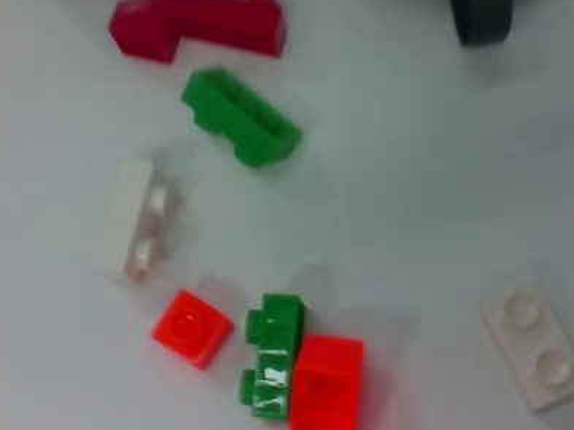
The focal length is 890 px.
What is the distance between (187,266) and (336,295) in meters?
0.043

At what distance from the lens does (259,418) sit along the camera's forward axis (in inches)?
9.36

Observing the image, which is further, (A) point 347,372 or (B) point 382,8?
(B) point 382,8

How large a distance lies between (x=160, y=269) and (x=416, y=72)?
0.304ft

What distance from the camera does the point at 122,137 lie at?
262 millimetres

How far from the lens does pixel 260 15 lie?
251 mm

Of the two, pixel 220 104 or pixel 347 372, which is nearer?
pixel 347 372

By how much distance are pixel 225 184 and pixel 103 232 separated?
3.7 cm

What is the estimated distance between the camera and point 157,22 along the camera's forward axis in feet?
0.832

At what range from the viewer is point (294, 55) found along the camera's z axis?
26.3 centimetres

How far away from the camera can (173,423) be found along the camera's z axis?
240 millimetres

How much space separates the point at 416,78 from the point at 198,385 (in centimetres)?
10.6

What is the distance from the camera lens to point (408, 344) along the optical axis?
0.238 metres

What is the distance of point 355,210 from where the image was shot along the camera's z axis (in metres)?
0.249

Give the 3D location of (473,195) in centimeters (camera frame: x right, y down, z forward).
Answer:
(5.2, -0.5, 24.6)

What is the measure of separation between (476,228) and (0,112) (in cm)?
14.4

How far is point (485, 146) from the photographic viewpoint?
9.80 inches

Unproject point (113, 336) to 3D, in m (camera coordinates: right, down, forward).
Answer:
(-0.048, 0.034, 0.248)

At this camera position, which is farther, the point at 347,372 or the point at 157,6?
the point at 157,6

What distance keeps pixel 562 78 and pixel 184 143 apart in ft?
0.360

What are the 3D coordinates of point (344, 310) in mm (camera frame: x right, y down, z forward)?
(16, 26, 242)
